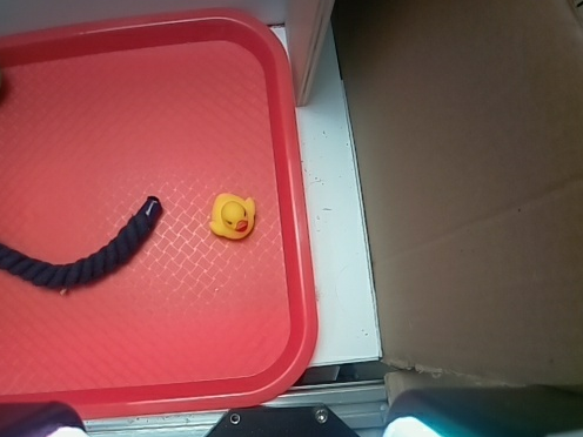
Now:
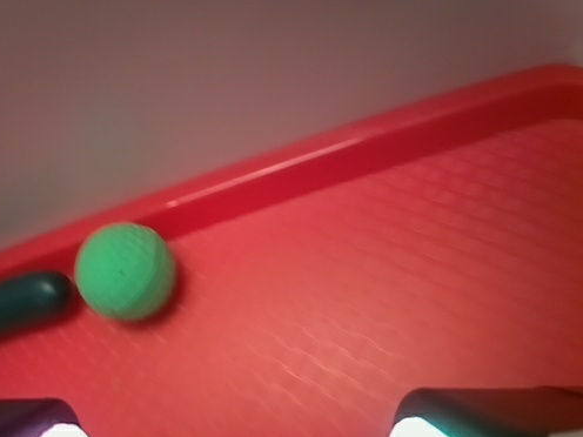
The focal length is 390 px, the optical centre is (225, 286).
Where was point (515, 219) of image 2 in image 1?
[176, 90]
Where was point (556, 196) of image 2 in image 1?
[202, 83]
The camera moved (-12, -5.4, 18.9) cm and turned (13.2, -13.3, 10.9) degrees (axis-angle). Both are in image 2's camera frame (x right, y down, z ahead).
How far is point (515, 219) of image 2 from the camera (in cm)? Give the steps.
Match in image 1: (176, 90)
Lens distortion: too large to triangulate
Depth ≈ 17.1 cm
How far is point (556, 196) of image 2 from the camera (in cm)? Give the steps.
Match in image 1: (202, 83)
Lens distortion: too large to triangulate
Depth ≈ 16.9 cm
